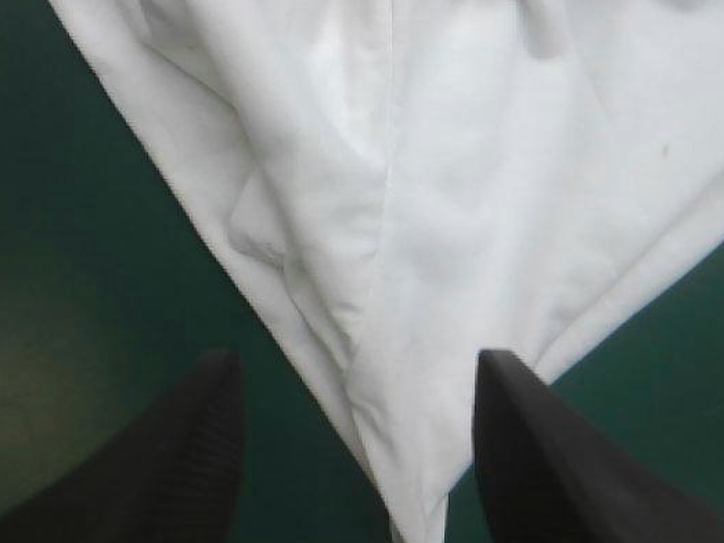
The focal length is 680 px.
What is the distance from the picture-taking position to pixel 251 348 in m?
0.252

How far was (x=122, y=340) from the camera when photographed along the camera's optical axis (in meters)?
0.246

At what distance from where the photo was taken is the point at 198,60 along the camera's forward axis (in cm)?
23.6

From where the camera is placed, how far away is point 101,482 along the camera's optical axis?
79 millimetres

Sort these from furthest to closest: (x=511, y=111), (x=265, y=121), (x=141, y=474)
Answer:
1. (x=511, y=111)
2. (x=265, y=121)
3. (x=141, y=474)

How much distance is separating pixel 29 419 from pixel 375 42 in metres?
0.179

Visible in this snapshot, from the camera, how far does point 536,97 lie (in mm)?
255

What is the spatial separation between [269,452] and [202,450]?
0.545ft

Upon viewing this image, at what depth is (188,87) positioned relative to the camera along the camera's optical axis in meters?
0.241

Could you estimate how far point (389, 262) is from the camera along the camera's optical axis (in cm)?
25.4

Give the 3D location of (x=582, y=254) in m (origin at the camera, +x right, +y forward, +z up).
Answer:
(0.084, 0.264, 0.007)

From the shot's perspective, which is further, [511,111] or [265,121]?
[511,111]

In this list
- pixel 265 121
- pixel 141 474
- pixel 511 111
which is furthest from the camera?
pixel 511 111

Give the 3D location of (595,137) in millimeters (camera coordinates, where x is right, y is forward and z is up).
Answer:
(89, 258, 51)

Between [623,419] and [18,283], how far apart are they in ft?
0.749

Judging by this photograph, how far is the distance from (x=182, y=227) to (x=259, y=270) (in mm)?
32

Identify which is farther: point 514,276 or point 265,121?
point 514,276

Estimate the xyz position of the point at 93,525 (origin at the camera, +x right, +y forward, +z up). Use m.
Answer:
(-0.026, 0.070, -0.025)

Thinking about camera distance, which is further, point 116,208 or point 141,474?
point 116,208

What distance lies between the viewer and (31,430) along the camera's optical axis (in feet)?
0.805

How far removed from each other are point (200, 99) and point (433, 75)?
85mm

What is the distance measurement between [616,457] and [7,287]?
219 mm

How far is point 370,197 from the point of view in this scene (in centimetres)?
23.5
